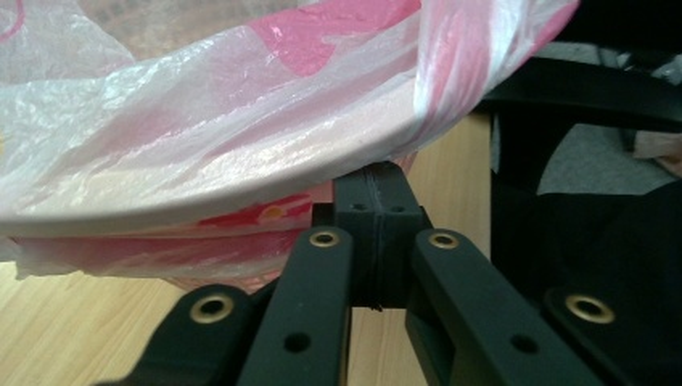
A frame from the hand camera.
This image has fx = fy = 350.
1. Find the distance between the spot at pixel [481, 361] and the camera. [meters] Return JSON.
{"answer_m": 0.052}
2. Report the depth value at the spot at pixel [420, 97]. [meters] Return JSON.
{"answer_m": 0.117}
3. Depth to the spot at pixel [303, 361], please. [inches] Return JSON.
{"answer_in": 1.9}
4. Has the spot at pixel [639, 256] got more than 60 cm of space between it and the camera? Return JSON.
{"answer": false}
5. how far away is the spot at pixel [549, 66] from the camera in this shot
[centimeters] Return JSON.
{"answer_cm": 45.7}
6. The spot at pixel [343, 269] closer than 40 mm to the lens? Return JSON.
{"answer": false}
